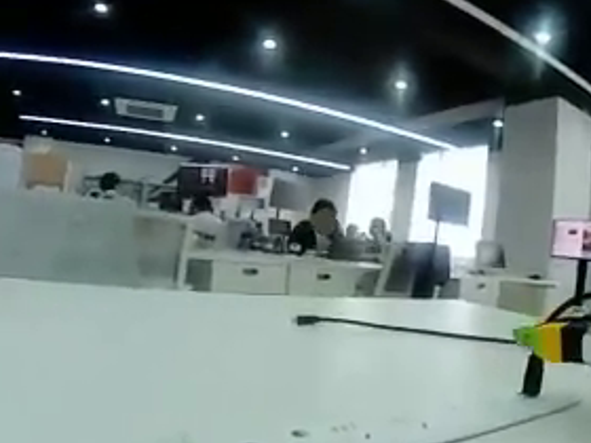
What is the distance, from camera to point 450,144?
241.44 inches

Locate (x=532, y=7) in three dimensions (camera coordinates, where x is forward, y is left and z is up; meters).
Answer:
(2.744, -1.680, 1.680)

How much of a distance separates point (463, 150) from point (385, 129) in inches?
55.62

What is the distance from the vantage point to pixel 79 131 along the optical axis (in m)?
6.05

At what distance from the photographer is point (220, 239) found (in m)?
3.11

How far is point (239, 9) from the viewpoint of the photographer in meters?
3.69

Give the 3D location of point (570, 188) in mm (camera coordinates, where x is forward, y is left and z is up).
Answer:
(3724, -2634, 365)

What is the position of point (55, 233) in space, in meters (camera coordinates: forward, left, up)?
(0.850, 0.515, -0.013)

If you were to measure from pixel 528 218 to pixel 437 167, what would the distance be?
2637mm

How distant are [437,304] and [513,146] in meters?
3.83

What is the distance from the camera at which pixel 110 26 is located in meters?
4.00

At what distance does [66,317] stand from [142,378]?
8.97 inches

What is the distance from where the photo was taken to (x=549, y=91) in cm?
400.2

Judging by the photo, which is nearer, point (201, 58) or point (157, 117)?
point (201, 58)

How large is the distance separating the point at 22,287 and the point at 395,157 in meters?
6.20

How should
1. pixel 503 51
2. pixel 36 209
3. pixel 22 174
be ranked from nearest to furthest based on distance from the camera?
pixel 36 209, pixel 22 174, pixel 503 51

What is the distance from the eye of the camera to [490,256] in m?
3.59

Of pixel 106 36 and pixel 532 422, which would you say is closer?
pixel 532 422

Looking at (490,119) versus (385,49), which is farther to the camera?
(490,119)

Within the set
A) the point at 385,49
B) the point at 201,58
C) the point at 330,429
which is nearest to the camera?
the point at 330,429

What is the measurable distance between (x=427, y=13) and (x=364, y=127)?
2.58 meters

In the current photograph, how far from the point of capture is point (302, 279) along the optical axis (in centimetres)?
234.1

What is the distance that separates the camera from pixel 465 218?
4.08 metres
